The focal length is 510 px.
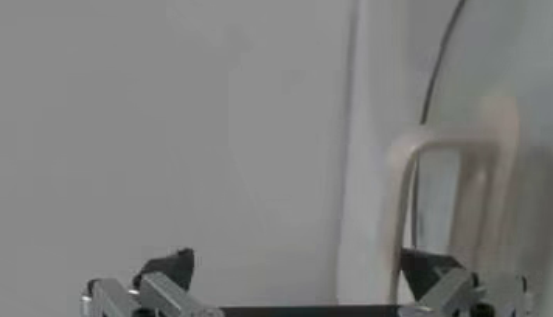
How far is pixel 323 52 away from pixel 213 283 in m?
0.315

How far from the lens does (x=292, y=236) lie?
644 millimetres

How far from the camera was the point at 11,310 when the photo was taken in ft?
2.053

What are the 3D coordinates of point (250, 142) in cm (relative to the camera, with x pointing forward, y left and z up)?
(61.4, 3.1, 2.0)

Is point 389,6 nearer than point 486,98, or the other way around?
point 486,98

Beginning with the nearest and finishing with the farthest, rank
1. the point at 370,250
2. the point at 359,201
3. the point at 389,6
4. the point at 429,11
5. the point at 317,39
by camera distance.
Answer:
the point at 429,11
the point at 389,6
the point at 370,250
the point at 359,201
the point at 317,39

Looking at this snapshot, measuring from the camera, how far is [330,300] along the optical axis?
66.6cm

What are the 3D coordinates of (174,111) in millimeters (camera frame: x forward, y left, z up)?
(597, 120, 56)

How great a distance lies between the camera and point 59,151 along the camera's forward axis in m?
0.593

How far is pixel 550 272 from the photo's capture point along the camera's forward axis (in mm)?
221

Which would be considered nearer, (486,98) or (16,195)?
(486,98)

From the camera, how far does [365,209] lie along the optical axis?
0.525m

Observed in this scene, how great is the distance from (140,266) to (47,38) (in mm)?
290

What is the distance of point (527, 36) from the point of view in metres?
0.242

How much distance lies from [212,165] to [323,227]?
0.524 feet

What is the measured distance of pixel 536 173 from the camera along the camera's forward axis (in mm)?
232

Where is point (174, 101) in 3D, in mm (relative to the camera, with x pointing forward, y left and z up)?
(595, 119, 66)

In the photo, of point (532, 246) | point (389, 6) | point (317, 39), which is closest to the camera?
point (532, 246)

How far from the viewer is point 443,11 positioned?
0.346 meters

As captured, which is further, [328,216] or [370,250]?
[328,216]

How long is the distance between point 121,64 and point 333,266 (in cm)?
35.6

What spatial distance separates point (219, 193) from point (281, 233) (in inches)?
3.67

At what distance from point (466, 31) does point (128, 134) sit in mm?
413
